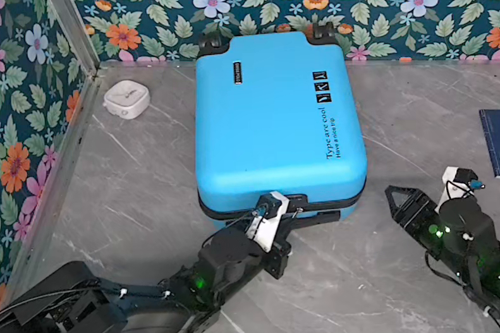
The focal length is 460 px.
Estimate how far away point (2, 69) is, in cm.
90.9
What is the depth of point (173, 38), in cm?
119.8
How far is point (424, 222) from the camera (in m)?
0.740
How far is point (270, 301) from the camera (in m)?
0.851
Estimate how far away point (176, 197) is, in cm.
98.3
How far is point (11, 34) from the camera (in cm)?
93.4
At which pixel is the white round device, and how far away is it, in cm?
(125, 99), 110.1 cm
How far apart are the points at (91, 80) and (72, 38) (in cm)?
13.3
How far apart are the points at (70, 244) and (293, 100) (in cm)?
53.2
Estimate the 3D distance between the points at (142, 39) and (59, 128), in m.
0.298
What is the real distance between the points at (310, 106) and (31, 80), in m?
0.626
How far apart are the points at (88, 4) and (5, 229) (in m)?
0.536
